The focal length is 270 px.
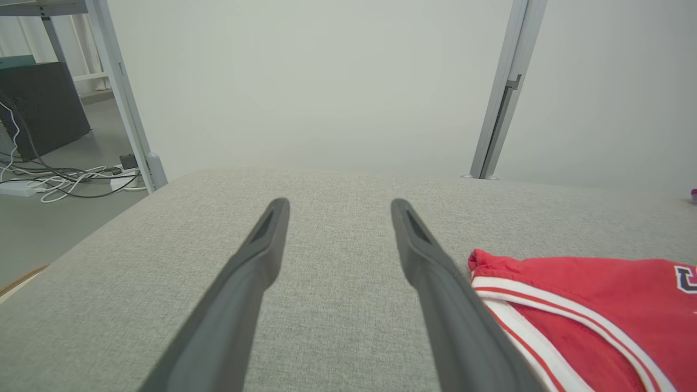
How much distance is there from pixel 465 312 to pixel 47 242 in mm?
1393

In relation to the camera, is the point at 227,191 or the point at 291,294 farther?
the point at 227,191

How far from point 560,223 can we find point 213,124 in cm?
86.7

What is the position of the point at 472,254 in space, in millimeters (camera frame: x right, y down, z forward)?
(111, 62, 236)

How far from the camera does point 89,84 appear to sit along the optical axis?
8.820 feet

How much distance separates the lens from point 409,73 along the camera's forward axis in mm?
660

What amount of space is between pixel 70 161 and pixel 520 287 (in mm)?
2151

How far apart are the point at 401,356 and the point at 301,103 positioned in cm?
67.5

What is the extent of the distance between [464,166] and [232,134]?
694mm

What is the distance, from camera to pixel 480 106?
2.203 feet

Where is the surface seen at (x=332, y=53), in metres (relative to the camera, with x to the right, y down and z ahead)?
(-0.037, -0.326, 0.665)

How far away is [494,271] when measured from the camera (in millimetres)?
213

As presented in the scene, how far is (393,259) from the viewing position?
10.38 inches

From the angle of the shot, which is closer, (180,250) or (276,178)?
(180,250)

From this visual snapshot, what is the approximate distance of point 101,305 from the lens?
219 mm

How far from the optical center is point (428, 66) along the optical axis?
2.120ft

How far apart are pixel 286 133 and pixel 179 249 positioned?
0.56 meters

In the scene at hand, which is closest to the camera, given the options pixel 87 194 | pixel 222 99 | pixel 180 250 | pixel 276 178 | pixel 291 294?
pixel 291 294

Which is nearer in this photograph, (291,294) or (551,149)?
(291,294)

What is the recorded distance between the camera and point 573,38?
0.57m

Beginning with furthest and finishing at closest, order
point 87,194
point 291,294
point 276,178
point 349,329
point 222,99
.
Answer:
point 87,194
point 222,99
point 276,178
point 291,294
point 349,329

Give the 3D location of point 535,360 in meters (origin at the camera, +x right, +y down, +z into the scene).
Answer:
(0.115, 0.109, 0.159)

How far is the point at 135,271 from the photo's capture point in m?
0.25
